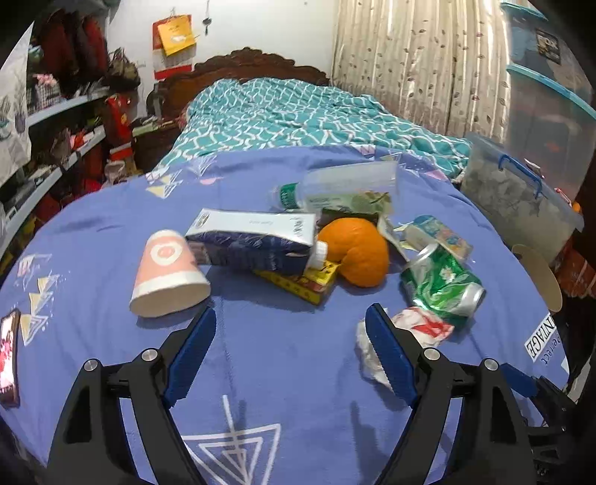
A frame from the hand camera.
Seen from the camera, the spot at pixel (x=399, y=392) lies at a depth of 0.067 m.
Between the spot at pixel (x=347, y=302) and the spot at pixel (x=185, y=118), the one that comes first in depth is the spot at pixel (x=347, y=302).
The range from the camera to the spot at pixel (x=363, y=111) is 1.261 m.
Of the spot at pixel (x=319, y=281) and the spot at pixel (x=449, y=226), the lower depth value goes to the spot at pixel (x=319, y=281).
